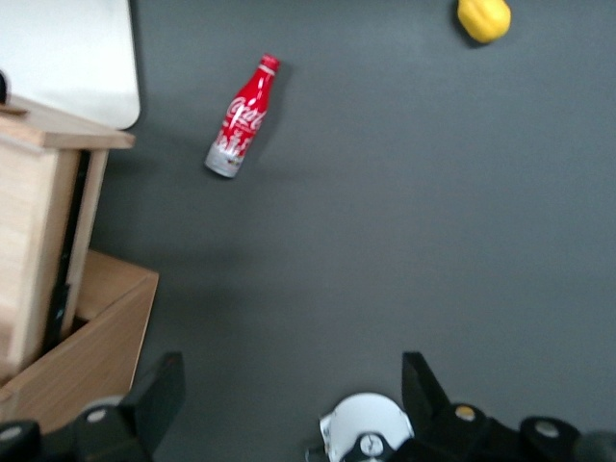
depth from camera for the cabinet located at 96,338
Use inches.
20.5 inches
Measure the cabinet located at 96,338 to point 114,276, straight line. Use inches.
5.2 inches
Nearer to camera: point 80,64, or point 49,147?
point 49,147
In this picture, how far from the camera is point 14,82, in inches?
23.4 inches
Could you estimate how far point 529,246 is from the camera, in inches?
25.8 inches
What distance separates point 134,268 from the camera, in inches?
26.5 inches
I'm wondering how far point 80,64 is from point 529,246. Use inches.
32.1 inches
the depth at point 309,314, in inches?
27.7 inches
